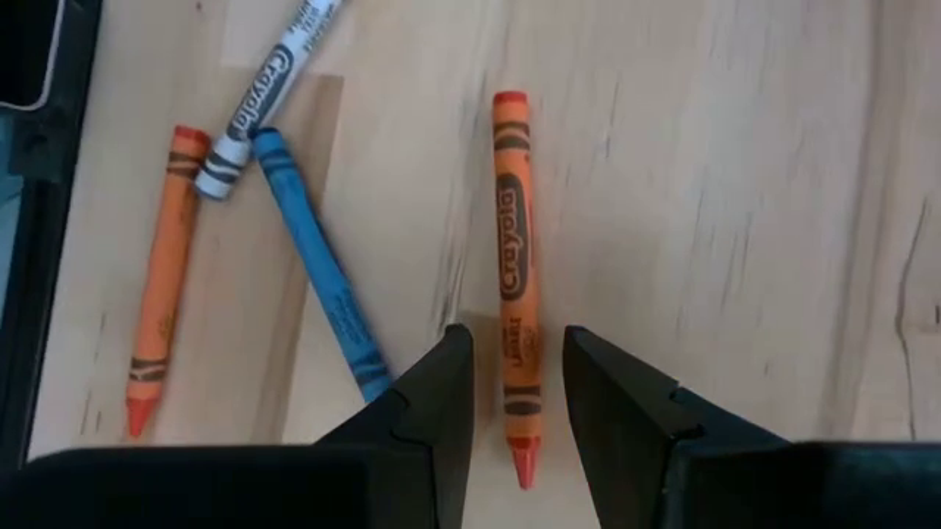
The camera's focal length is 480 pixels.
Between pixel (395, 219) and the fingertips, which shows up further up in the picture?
pixel (395, 219)

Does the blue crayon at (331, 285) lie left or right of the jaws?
left

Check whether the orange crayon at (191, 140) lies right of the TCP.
no

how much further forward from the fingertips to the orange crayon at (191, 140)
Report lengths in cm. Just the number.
4.4

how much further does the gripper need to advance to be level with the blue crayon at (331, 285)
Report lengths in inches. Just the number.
0.7

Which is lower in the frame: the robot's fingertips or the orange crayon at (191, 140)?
the robot's fingertips

